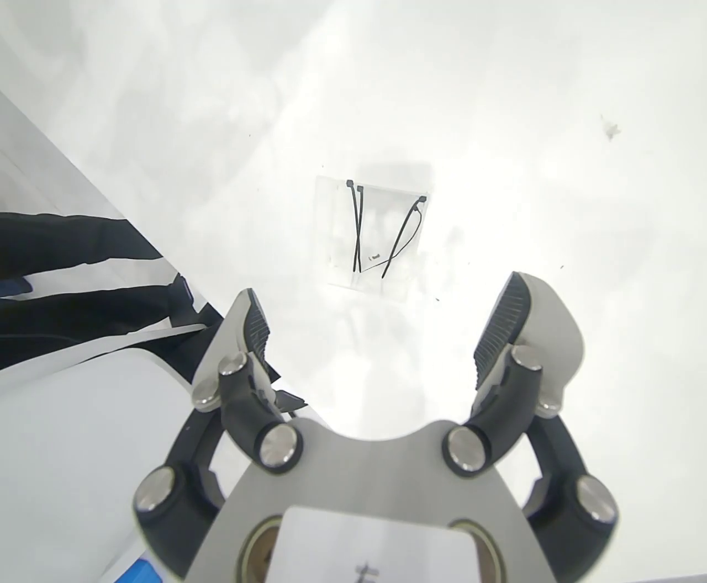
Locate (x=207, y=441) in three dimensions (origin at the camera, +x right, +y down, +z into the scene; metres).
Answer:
(-0.050, 0.051, 0.074)

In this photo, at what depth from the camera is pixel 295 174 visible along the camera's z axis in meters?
0.241

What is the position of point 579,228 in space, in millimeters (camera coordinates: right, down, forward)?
(169, -36, 203)

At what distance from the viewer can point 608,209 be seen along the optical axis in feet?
0.638

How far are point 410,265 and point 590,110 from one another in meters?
0.177

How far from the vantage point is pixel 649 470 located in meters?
0.250

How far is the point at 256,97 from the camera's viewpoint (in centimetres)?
22.7

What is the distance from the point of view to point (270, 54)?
0.704 ft

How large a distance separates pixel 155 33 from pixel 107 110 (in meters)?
0.098

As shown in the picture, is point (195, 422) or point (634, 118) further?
point (634, 118)

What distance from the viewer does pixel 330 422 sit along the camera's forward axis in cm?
33.2

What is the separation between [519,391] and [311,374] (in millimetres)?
290

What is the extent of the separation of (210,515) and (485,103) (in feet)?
0.868

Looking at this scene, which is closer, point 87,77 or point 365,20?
point 365,20

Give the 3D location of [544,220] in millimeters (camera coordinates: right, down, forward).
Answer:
(143, -44, 206)

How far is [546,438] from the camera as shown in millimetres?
72

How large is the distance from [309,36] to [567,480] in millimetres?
304

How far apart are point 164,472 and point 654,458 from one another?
0.406m

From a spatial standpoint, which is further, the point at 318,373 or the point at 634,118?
the point at 318,373

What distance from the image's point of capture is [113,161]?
27.6cm

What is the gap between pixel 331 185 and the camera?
0.237 metres

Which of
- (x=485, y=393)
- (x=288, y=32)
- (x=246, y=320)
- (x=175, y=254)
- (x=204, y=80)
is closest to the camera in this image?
(x=485, y=393)

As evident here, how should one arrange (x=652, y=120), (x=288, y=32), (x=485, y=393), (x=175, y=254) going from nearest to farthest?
(x=485, y=393) → (x=652, y=120) → (x=288, y=32) → (x=175, y=254)
